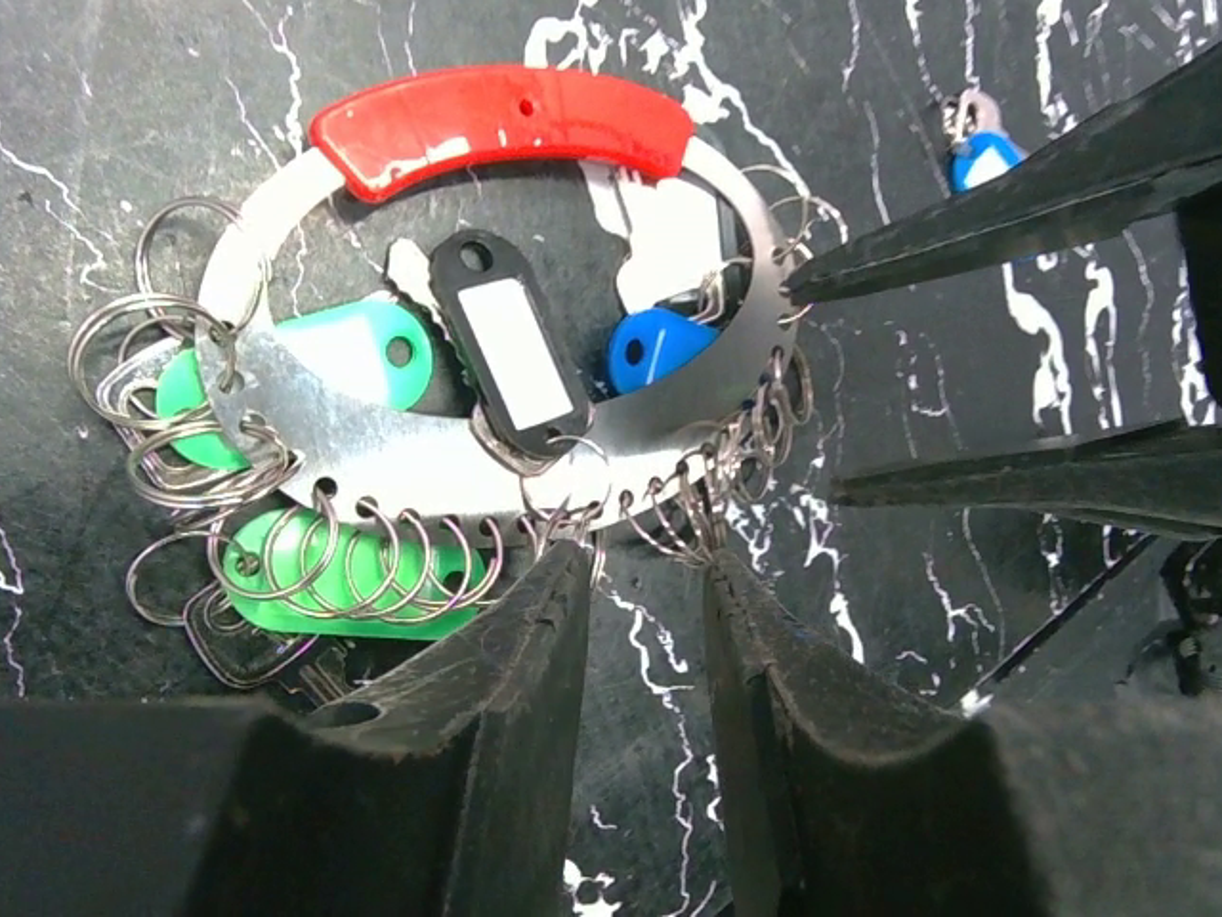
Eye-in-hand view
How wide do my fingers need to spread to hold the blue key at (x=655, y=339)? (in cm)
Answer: 1.5 cm
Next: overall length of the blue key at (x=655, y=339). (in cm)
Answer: 2.2 cm
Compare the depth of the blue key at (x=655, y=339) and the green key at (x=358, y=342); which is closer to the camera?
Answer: the green key
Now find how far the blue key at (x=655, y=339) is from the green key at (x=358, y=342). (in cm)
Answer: 6.2 cm
